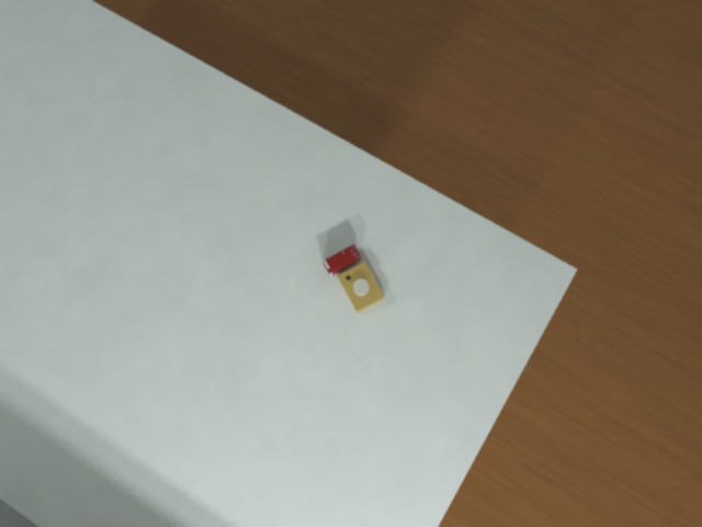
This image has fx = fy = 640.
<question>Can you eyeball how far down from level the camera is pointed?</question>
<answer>75°</answer>
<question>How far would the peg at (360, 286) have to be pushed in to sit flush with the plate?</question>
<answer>0.9cm</answer>
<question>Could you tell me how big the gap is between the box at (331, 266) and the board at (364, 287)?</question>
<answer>0.7cm</answer>
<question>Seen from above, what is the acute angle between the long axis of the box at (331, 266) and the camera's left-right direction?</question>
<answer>30°</answer>
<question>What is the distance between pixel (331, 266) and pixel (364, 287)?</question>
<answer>6.6cm</answer>
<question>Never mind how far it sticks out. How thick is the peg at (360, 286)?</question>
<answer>2.7cm</answer>
